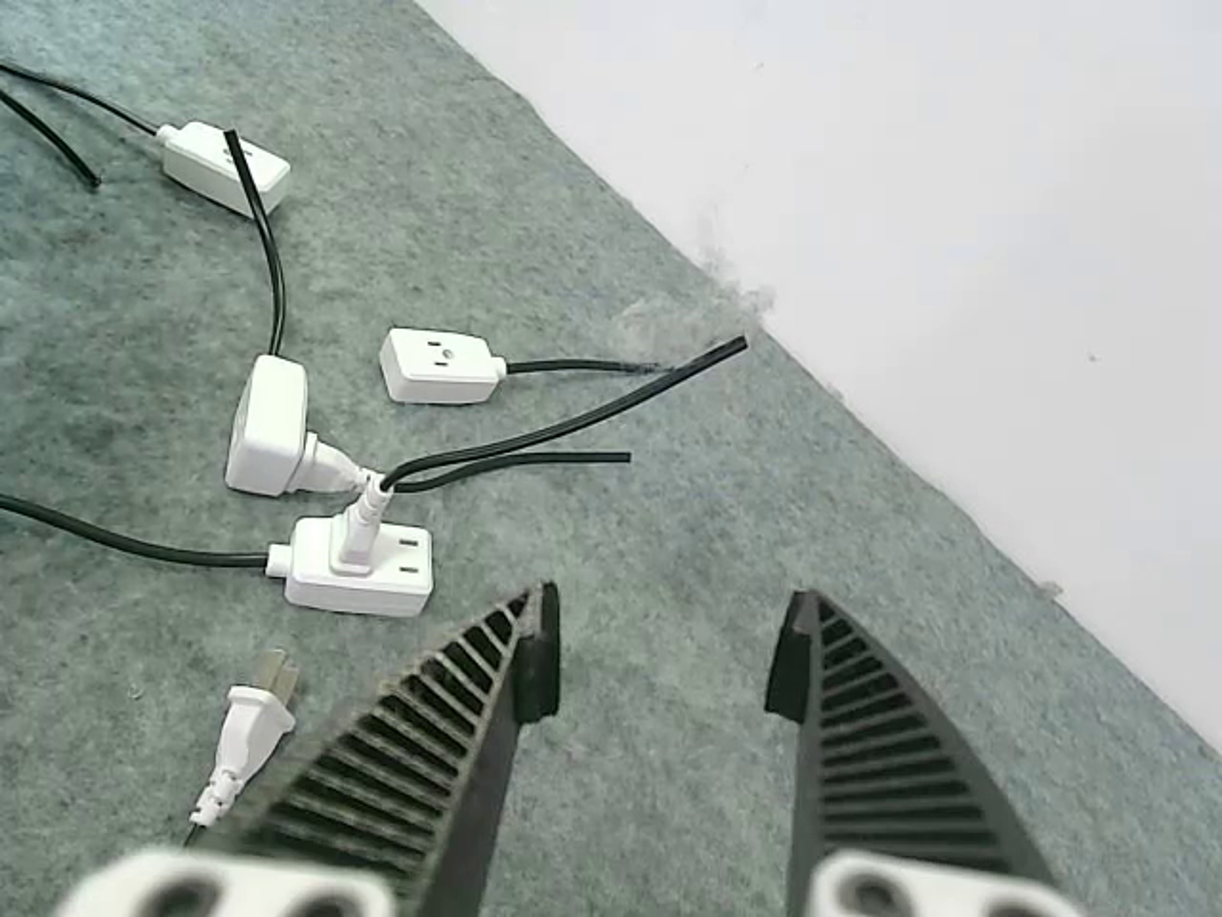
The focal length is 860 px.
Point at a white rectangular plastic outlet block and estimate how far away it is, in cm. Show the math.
Pixel: (270, 421)
Endpoints: (258, 493), (281, 358)
Size in the image = sqrt((281 - 258)**2 + (493 - 358)**2) = 137 px
Physical size ~ 5.4 cm
Distance = focal length * physical size / size in the image = 860 * 5.4 / 137 = 33.9 cm
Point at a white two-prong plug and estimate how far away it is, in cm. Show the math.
Pixel: (350, 562)
Endpoints: (318, 519), (399, 615)
Size in the image = sqrt((399 - 318)**2 + (615 - 519)**2) = 126 px
Physical size ~ 4.6 cm
Distance = focal length * physical size / size in the image = 860 * 4.6 / 126 = 31.4 cm
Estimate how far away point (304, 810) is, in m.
0.085
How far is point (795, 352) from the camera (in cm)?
60.1
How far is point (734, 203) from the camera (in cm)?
57.9
